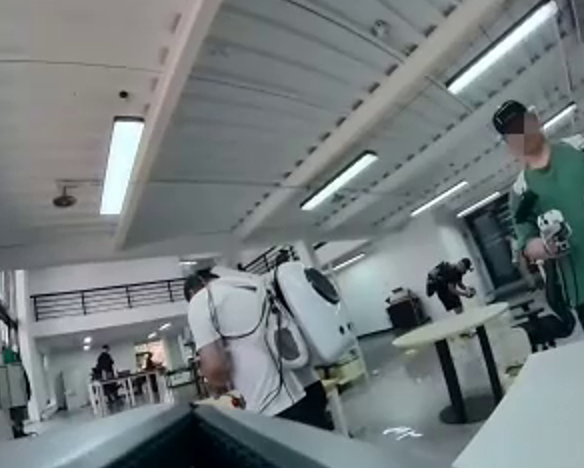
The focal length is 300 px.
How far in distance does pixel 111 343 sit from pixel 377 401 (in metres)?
4.067

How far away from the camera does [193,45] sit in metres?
1.467

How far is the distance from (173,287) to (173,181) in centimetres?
248.3

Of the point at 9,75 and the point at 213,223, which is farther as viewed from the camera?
the point at 213,223

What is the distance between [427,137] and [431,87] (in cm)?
101.2

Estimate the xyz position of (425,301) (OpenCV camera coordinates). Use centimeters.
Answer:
(234.4, 111.8, 526.3)

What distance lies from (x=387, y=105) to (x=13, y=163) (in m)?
3.280

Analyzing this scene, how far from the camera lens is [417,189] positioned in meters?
4.985

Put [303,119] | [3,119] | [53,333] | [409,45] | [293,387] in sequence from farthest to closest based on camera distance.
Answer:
[53,333], [303,119], [409,45], [3,119], [293,387]

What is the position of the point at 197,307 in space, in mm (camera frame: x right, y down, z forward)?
(-349, 277, 1071)

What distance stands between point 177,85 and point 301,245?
3.502m

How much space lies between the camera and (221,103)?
7.330 ft

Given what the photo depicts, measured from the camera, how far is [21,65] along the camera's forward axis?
3.756ft

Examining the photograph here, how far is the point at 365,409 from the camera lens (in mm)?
3097

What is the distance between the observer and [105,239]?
3340mm

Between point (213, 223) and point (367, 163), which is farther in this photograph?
point (213, 223)

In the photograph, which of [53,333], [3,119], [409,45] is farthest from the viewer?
[53,333]

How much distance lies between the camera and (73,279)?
12.730 ft

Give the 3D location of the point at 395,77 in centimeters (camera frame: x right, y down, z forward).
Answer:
(97.0, -138.3, 263.1)

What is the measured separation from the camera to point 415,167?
4293 mm

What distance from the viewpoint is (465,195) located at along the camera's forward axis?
211.49 inches

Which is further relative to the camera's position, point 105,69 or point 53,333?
point 53,333

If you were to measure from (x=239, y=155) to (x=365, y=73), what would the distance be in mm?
1379
